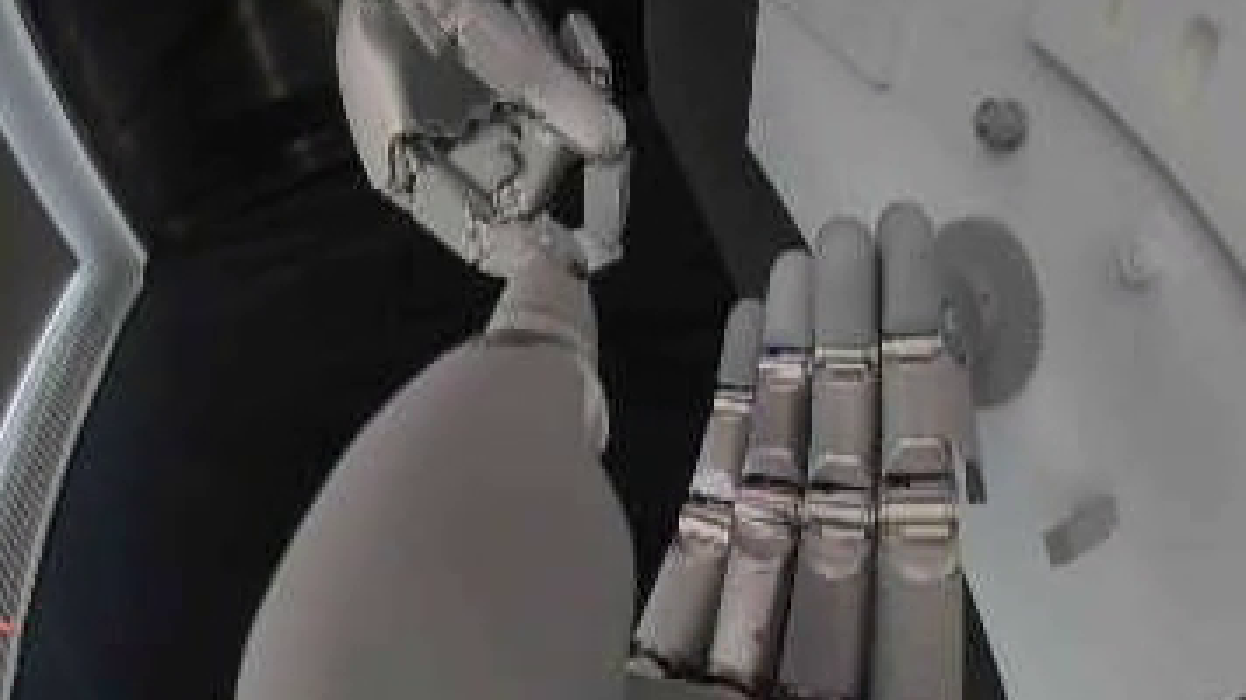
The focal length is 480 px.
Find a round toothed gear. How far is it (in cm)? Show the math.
Position in the image: (988, 274)
Edges: (977, 219), (1017, 393)
Apparent span = sqrt((1017 - 977)**2 + (393 - 219)**2) = 179 px
True span ~ 5.6 cm
Depth = focal length * true span / apparent span = 480 * 5.6 / 179 = 15.0 cm
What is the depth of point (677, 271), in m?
0.91
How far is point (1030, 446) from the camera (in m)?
0.14
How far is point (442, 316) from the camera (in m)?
0.92
